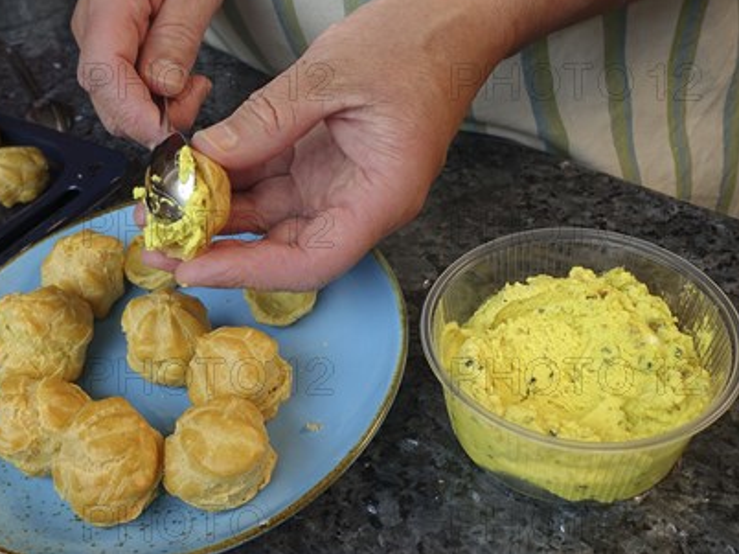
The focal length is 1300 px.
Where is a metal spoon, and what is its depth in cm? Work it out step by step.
Position in the image: (166, 173)
Edges: (166, 98), (166, 219)
Apparent size = 219 − 98 = 121 px
Physical size ≈ 6.4 cm
Depth = focal length × physical size / apparent size = 1300 × 6.4 / 121 = 68.8 cm
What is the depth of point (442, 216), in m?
0.839
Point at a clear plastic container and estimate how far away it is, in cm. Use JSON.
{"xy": [561, 453], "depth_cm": 61.1}
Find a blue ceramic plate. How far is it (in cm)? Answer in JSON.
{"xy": [170, 527], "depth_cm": 64.9}
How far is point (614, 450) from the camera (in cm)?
59.8
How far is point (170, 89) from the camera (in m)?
0.797
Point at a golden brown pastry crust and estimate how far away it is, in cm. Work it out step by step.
Position in the image: (109, 462)
Edges: (100, 525), (118, 398)
Apparent size = √((118 − 100)² + (525 − 398)²) = 128 px
Physical size ≈ 6.4 cm
Depth = focal length × physical size / apparent size = 1300 × 6.4 / 128 = 65.0 cm
